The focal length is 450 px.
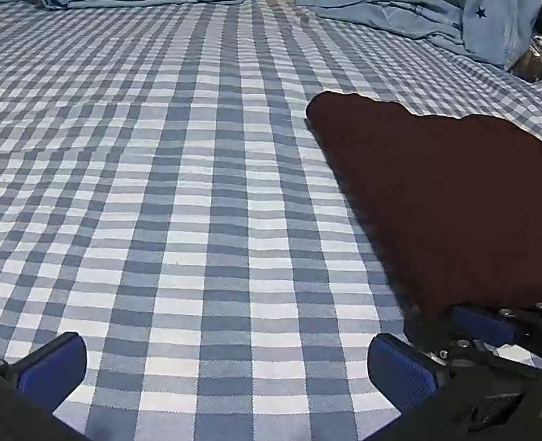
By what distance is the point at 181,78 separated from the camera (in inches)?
23.60

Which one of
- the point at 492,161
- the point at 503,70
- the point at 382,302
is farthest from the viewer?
the point at 503,70

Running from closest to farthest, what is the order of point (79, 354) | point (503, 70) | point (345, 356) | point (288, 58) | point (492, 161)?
1. point (79, 354)
2. point (345, 356)
3. point (492, 161)
4. point (288, 58)
5. point (503, 70)

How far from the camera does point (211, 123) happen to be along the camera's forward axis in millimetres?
496

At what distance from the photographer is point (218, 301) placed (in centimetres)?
29.2

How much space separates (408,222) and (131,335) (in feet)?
0.738

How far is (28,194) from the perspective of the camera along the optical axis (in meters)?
0.356

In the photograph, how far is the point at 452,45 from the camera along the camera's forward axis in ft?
3.369

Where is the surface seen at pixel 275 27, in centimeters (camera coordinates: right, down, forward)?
(1.7, -43.1, 92.1)

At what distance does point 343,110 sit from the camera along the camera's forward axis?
0.498 meters

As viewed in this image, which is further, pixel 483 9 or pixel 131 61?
pixel 483 9

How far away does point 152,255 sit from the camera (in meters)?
0.318

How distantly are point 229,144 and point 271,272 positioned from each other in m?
0.188

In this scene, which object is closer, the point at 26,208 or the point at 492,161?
the point at 26,208

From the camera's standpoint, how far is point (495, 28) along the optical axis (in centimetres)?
102.7

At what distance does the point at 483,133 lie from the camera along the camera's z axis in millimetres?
500

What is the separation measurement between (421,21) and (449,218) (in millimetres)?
966

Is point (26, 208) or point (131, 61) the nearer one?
point (26, 208)

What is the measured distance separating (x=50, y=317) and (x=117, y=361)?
0.189ft

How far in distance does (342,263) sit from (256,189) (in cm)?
11.2

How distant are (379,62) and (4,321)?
0.786 meters

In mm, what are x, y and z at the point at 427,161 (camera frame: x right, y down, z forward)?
(161, -60, 428)

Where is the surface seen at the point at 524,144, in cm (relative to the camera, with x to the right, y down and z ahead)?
(32.3, -9.6, 48.5)
